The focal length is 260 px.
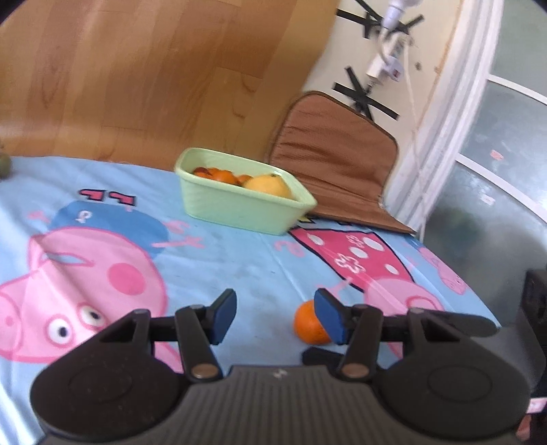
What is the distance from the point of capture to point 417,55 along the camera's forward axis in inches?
19.92

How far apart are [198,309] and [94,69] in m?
0.46

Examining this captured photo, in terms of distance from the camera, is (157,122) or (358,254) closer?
(358,254)

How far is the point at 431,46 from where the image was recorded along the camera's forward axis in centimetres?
49.8

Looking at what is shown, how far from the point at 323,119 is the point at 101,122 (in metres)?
0.45

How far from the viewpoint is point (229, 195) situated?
270 mm

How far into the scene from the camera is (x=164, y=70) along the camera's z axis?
338mm

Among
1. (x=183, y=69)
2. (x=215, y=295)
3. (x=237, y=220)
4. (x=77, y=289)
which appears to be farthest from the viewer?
(x=183, y=69)

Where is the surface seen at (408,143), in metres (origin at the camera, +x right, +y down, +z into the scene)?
(0.394, -0.280, 0.675)

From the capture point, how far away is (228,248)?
0.865 feet

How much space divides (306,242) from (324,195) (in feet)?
0.84

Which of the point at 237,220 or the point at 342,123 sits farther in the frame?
the point at 342,123

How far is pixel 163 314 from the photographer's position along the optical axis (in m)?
0.16

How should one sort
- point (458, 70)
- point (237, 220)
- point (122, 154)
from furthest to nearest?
point (458, 70), point (122, 154), point (237, 220)

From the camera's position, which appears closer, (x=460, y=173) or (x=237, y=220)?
(x=237, y=220)

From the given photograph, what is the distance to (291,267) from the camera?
27.4 cm

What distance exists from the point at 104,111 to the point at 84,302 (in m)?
0.38

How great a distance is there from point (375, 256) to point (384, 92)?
446 millimetres

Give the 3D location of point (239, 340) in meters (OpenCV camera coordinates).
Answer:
(-0.028, 0.075, 0.170)

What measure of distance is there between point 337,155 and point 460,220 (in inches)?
14.97

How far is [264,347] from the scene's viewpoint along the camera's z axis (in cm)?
17.2

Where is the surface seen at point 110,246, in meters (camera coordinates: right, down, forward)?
(-0.152, 0.010, 0.193)

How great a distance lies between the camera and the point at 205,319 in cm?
10.1
